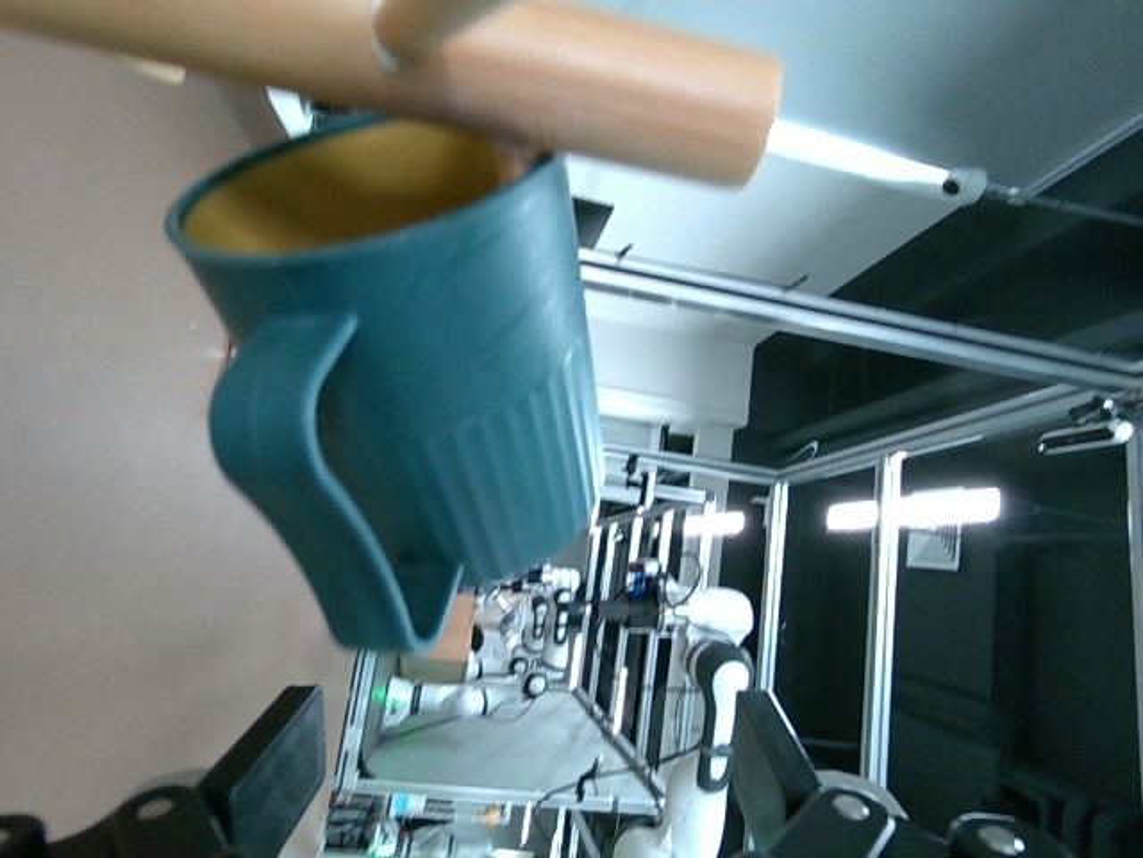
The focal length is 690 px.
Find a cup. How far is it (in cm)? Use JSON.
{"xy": [406, 419], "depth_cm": 13.9}
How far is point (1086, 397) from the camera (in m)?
1.071
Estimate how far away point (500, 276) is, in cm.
13.0
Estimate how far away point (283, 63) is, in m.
0.114
